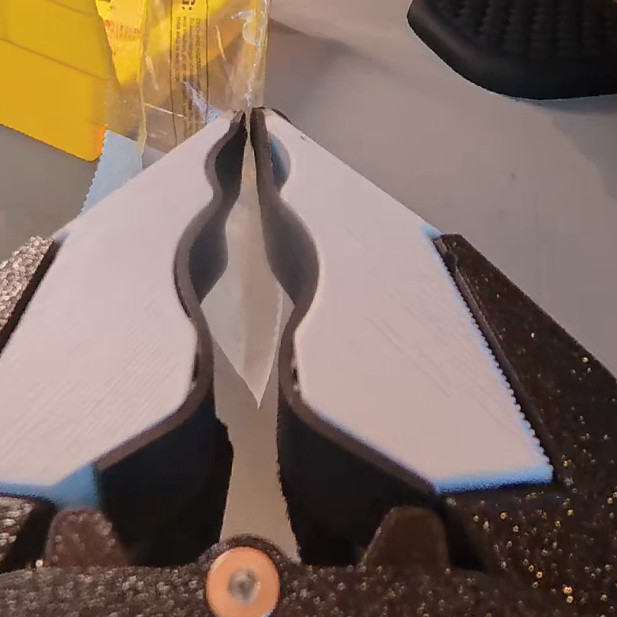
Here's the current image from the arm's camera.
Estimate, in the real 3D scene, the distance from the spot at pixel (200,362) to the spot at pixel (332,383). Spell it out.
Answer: sixteen millimetres
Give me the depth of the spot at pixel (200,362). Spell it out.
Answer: seventy-nine millimetres
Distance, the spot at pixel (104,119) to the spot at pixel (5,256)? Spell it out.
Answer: sixty-four millimetres
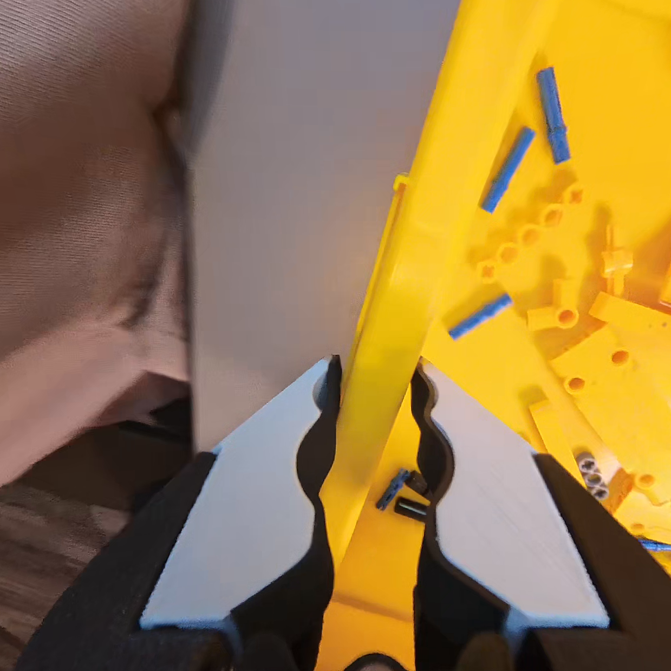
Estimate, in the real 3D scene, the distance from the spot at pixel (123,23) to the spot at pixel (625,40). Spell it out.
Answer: one hundred fifty-five millimetres
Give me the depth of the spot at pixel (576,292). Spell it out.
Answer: one hundred sixty-seven millimetres
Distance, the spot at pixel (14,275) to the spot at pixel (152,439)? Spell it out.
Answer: two hundred four millimetres
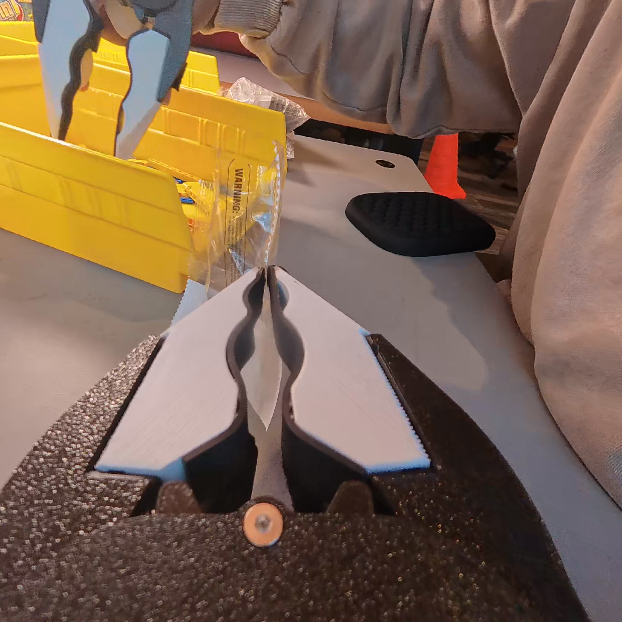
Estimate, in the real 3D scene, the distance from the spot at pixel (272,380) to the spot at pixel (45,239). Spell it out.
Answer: two hundred thirty-nine millimetres
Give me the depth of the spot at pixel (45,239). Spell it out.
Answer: two hundred sixty-three millimetres
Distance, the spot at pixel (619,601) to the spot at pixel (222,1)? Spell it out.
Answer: four hundred sixty-four millimetres
